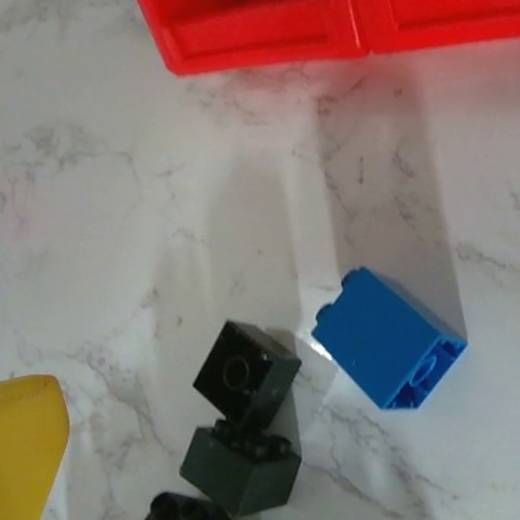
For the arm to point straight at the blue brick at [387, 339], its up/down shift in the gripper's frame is 0.047 m down.
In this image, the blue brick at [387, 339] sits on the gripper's right.
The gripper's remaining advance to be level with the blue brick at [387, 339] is 0.076 m.
